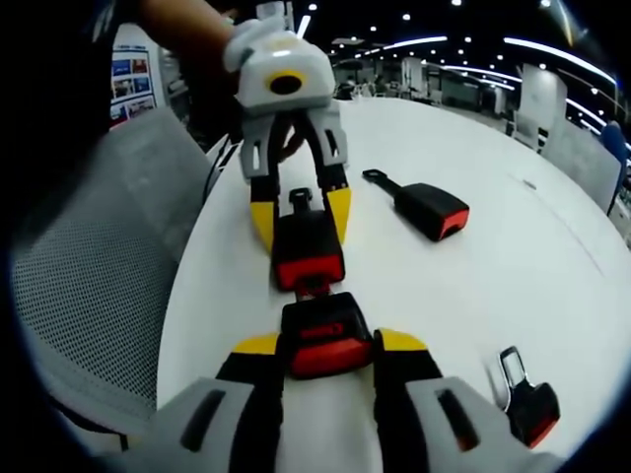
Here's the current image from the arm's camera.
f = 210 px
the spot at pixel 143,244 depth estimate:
16.6 centimeters
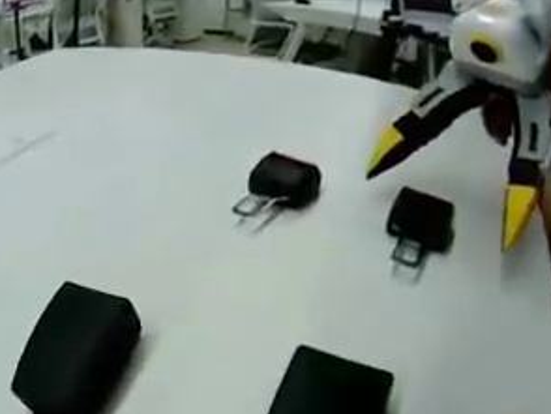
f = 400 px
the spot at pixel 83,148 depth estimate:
38.5 centimeters
